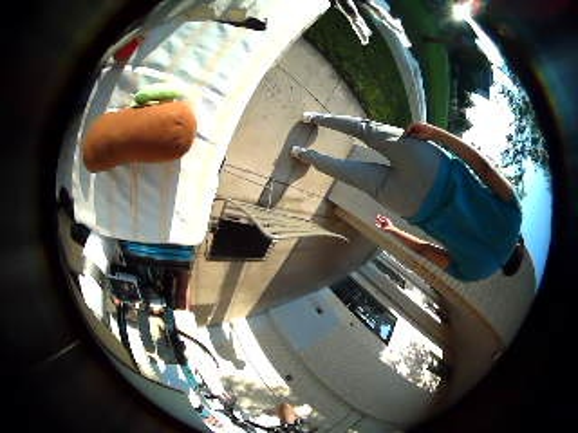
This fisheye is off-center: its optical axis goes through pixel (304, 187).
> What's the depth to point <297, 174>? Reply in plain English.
Along the camera's viewing axis, point <297, 174> is 126 centimetres out.
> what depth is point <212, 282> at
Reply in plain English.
Point <212, 282> appears at a camera distance of 121 centimetres.
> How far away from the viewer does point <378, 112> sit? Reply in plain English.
The camera sees point <378, 112> at a depth of 147 centimetres.
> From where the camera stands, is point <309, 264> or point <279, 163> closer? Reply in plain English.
Out of point <309, 264> and point <279, 163>, closest to the camera is point <279, 163>.
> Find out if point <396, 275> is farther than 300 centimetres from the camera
Yes.
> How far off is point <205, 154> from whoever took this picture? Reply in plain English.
Looking through the camera, point <205, 154> is about 19 centimetres away.
